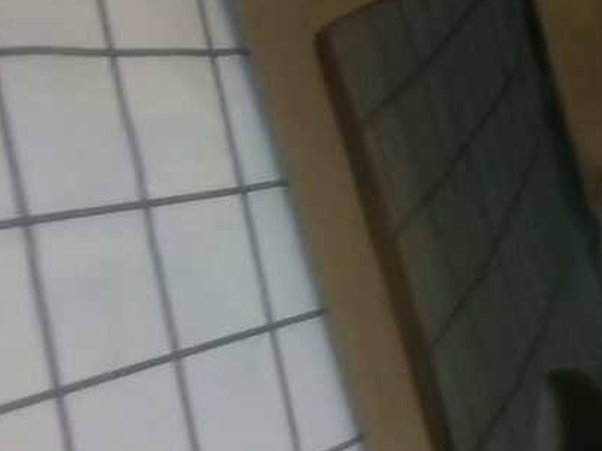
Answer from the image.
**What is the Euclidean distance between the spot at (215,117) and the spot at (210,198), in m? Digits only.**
0.03

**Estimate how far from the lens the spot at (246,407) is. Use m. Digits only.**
0.30

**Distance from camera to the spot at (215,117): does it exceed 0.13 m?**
Yes

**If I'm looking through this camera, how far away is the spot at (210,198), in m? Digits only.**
0.31

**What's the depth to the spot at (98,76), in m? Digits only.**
0.29

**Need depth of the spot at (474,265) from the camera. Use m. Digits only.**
0.28

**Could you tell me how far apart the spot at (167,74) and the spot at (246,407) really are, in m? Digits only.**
0.12

